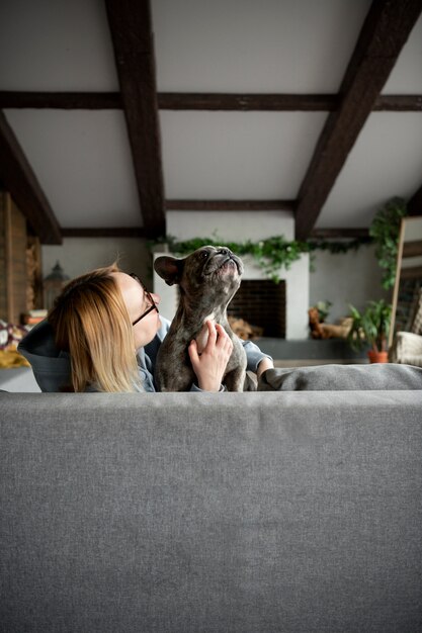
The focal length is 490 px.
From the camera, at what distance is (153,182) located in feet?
18.7

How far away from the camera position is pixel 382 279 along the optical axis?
24.0 feet

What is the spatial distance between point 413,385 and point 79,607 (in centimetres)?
77

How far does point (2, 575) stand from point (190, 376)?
1.95ft

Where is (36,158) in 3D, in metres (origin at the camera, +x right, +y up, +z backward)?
(-2.00, 1.82, -5.62)

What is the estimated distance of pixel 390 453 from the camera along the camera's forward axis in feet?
2.77

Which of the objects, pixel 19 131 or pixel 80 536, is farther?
pixel 19 131

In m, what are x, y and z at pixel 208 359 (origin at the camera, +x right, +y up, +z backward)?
(0.00, -0.10, -1.20)

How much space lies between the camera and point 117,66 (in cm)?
406

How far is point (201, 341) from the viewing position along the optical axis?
124 cm

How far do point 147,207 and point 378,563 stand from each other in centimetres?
575

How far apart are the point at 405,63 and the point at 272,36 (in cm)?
125

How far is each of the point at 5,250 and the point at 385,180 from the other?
4.73m

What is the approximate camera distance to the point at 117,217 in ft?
22.2

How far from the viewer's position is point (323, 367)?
1124 mm

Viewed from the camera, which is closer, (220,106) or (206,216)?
(220,106)

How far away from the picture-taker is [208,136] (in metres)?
5.27

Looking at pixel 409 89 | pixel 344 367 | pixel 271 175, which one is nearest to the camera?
pixel 344 367

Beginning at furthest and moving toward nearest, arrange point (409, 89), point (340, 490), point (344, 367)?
point (409, 89) → point (344, 367) → point (340, 490)

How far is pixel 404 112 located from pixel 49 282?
4874 millimetres

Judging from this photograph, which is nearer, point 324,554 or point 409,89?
point 324,554

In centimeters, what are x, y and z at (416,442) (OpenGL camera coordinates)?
(36, -22, -85)

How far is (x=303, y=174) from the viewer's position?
19.4ft
